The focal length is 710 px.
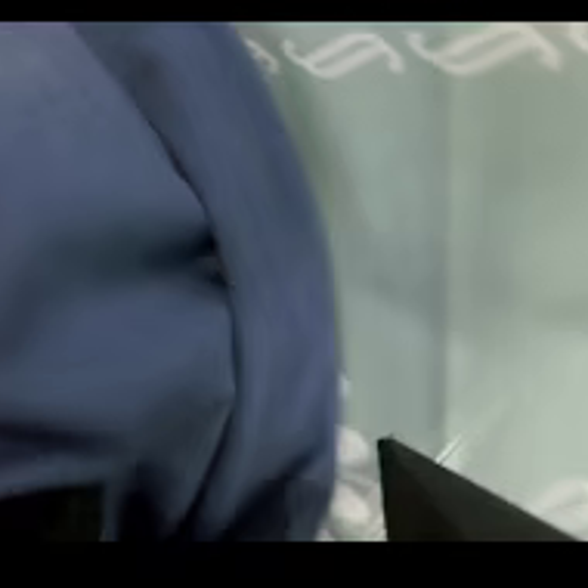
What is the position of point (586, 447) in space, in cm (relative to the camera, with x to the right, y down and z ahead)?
(6.8, 3.6, 17.1)

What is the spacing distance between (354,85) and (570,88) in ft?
0.164

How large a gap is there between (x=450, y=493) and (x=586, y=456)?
0.038m

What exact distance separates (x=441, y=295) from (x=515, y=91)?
0.051 metres

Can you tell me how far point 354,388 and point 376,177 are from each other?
0.205 ft

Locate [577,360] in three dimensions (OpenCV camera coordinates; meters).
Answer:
(0.064, 0.015, 0.166)

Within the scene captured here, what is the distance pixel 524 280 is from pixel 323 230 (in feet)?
0.178

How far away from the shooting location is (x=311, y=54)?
0.181m

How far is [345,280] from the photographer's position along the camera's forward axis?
19.7 centimetres

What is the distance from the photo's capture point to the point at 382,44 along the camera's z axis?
6.68 inches

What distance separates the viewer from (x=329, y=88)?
181 mm

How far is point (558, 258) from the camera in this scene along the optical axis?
162 mm

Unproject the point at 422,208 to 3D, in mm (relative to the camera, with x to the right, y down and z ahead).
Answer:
(31, -21, 177)

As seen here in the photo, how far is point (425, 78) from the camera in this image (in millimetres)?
167

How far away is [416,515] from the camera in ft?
0.552

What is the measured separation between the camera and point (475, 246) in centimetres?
17.2

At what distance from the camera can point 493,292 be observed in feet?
0.568
